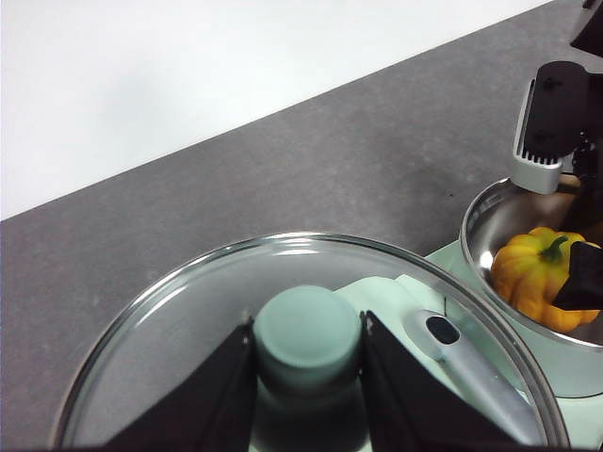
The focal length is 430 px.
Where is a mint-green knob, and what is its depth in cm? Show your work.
Location: (306, 330)
Edges: (307, 286), (307, 395)
Span in pixels = 395 - 286 = 109 px
Physical span ≈ 3.0 cm
Distance from the camera = focal length * physical span / span in pixels = 430 * 3.0 / 109 = 11.8 cm
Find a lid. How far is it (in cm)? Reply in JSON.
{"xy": [174, 324], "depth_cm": 16.6}
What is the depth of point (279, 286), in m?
0.181
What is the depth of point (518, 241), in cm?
34.1
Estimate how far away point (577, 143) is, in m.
0.265
